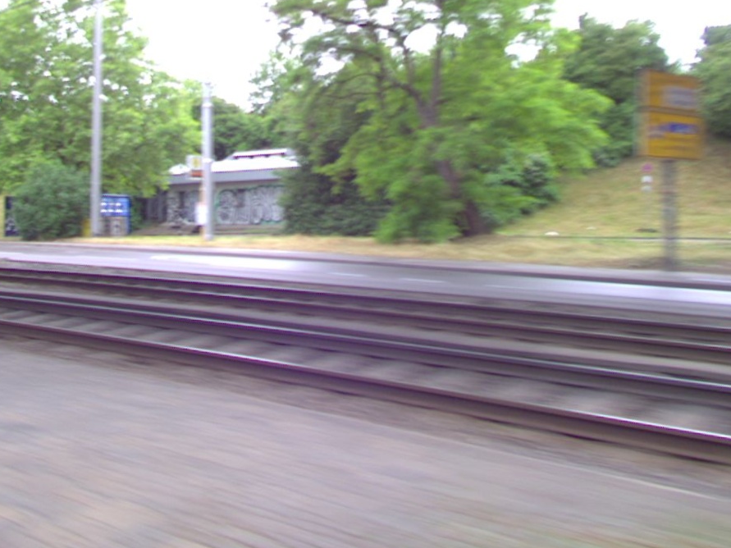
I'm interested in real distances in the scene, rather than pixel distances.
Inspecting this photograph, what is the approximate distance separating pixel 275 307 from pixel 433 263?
10812mm

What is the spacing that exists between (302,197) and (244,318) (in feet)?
111

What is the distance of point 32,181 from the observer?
115 feet

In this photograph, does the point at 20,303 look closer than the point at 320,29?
Yes

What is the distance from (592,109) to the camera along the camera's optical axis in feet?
106

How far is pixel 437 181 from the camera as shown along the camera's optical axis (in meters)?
29.1

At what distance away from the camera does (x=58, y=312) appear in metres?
11.4

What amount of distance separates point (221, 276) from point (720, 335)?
418 inches

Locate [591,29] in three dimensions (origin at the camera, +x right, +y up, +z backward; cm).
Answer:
(1280, 1370, -4804)

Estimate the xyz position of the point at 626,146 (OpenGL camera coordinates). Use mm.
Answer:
(13839, 6755, -46024)

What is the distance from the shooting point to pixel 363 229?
40863 mm

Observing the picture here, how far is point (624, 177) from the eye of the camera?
1783 inches

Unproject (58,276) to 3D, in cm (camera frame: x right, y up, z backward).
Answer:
(-688, -9, -1773)

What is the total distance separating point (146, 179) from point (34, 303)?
29.3m

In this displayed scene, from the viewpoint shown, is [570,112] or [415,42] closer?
[570,112]

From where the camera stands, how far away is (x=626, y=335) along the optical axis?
1036 centimetres

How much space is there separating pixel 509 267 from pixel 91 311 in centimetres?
1262

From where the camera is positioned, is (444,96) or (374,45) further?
(374,45)

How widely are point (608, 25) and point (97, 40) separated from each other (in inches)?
1125

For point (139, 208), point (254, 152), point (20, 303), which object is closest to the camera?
point (20, 303)

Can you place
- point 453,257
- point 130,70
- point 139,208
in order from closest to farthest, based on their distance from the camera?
point 453,257 < point 130,70 < point 139,208

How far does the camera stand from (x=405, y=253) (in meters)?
25.8

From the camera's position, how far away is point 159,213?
2191 inches
